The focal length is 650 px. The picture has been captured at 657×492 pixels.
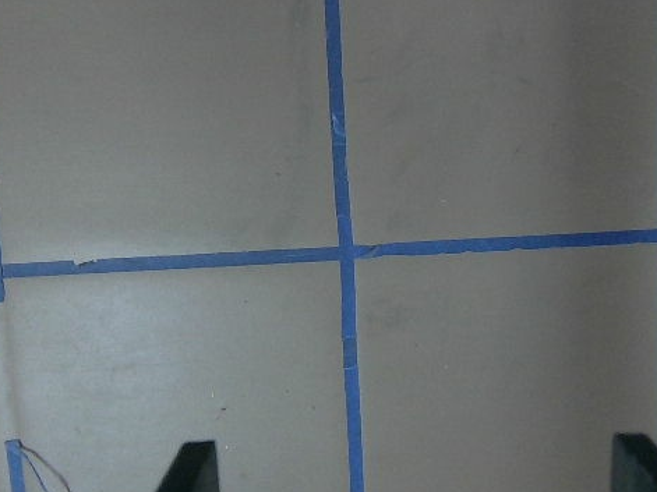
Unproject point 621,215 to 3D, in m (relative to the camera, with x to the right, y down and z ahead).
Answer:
(0.208, -0.022, 0.452)

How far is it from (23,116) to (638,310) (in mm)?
453

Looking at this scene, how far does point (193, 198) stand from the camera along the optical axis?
456 mm

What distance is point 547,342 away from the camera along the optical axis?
0.467 m

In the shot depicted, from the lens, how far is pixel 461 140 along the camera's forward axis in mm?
446

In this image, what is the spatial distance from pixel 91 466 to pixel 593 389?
37.1 centimetres

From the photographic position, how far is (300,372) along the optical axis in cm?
47.4

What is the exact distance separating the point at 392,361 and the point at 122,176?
0.231 metres

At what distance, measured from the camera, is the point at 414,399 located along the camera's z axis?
0.476 m

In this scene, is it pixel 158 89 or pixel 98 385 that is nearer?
pixel 158 89

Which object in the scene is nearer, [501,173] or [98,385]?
[501,173]

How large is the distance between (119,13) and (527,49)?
0.913ft

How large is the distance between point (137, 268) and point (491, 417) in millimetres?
277

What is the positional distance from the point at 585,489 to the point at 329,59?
368 millimetres

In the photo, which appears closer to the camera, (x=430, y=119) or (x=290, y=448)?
(x=430, y=119)

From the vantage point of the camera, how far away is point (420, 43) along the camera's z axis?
436mm

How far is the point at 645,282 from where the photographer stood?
1.505 ft

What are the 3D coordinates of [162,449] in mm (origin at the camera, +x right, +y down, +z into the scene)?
(-120, 148, 485)

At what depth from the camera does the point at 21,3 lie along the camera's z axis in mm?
438

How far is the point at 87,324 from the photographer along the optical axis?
1.546 feet

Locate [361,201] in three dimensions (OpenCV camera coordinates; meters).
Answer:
(0.024, -0.031, 0.454)
